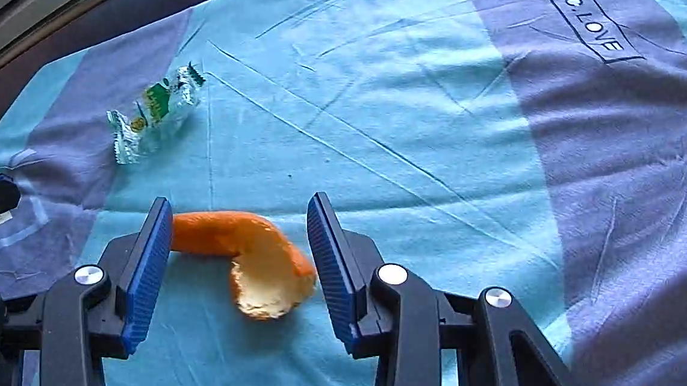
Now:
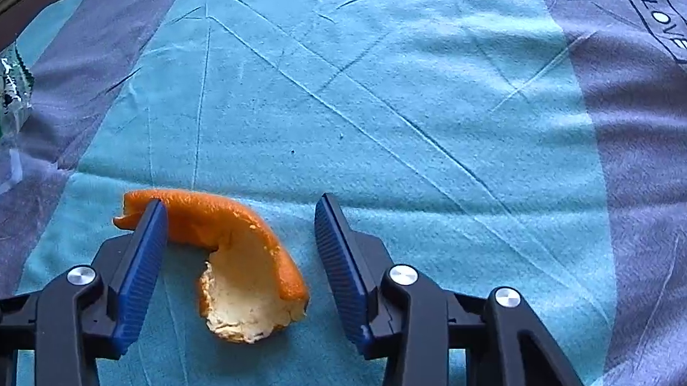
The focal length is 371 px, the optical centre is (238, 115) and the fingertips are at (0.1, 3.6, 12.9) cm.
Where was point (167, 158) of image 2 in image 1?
[187, 192]
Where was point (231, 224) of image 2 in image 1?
[250, 231]
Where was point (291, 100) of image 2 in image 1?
[284, 136]
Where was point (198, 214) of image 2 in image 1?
[221, 225]
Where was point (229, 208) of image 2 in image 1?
[248, 217]
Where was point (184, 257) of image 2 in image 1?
[213, 265]
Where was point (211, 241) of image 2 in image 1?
[234, 248]
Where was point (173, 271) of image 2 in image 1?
[204, 277]
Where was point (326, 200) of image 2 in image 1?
[318, 199]
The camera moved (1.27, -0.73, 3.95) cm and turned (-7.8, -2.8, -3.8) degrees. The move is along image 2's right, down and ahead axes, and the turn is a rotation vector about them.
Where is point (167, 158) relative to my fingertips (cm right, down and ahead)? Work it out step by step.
Same point in image 1: (187, 192)
Lens distortion: small
With the camera's turn undone = (187, 192) rotated by (7.8, 2.8, 3.8) degrees = (203, 137)
Shift in x = 203 - 167 = 36 px
Pixels from centre = 203 - 238 = -35 px
Depth = (focal length · move right - pixels from centre · move ahead) / shift = (371 · 1.27 - (-35) · 3.95) / 36 = (471.17 - (-138.25)) / 36 = 609.42 / 36 = 16.9 cm
Right of the camera = (x - centre x) · depth / focal length = (167 - 238) · 16.9 / 371 = -3.2 cm
Down from the camera = (y - centre y) · depth / focal length = (158 - 115) · 16.9 / 371 = 2.0 cm
Offset = (right, down, depth) - fingertips = (-3.2, 2.0, 16.9) - (0.1, 3.6, 12.9) = (-3.3, -1.6, 4.0) cm
Between the fingers? no
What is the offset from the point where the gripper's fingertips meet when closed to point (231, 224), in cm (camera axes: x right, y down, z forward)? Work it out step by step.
Same point in image 1: (250, 231)
Lens distortion: small
With the camera's turn undone = (250, 231) rotated by (7.8, 2.8, 3.8) degrees = (262, 179)
Shift in y = 179 - 224 = -45 px
Pixels from centre = 179 - 115 = 64 px
Depth = (focal length · move down - pixels from centre · move ahead) / shift = (371 · (-0.73) - 64 · 3.95) / (-45) = (-270.83 - 252.8) / (-45) = -523.63 / (-45) = 11.6 cm
Right of the camera = (x - centre x) · depth / focal length = (231 - 238) · 11.6 / 371 = -0.2 cm
Down from the camera = (y - centre y) · depth / focal length = (224 - 115) · 11.6 / 371 = 3.4 cm
Offset = (right, down, depth) - fingertips = (-0.2, 3.4, 11.6) - (0.1, 3.6, 12.9) = (-0.3, -0.2, -1.3) cm
Between the fingers? yes
